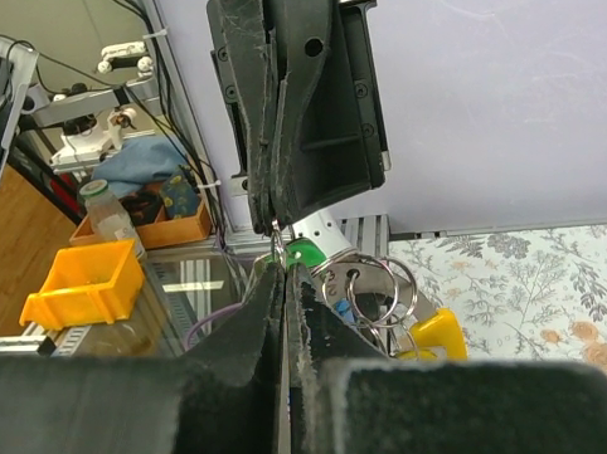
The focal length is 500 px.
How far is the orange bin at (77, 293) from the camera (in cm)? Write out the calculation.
True size ≈ 16.2 cm
Edges: (41, 290), (143, 278)
Apparent size = √((143 - 41)² + (290 - 278)²) = 103 px
Distance = focal length · true size / apparent size = 500 · 16.2 / 103 = 78.6 cm
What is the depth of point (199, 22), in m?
0.716
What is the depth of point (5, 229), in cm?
220.4
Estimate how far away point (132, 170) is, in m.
1.043
